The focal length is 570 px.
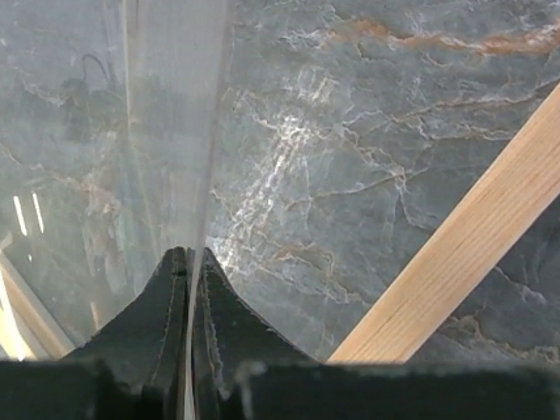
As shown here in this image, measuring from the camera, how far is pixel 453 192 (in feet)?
0.647

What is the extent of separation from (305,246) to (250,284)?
1.15 inches

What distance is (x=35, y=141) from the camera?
0.287m

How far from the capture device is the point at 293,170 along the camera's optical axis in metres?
0.222

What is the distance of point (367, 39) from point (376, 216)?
6.4 centimetres

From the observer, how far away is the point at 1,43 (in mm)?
298

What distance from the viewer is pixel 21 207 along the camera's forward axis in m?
0.293

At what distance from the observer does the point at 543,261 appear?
18.7 centimetres

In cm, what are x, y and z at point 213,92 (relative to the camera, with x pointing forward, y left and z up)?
(23.8, 2.8, 5.0)

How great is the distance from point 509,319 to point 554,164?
0.166ft

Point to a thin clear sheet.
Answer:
(166, 62)

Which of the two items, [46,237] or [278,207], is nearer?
[278,207]

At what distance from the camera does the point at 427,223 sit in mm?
201

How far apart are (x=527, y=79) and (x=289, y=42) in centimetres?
8.4

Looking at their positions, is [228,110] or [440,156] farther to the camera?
[228,110]

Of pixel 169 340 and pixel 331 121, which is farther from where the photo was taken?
pixel 331 121

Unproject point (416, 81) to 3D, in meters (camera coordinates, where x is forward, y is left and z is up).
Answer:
(0.201, -0.046, 0.044)

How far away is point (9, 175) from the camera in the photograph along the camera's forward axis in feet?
0.973
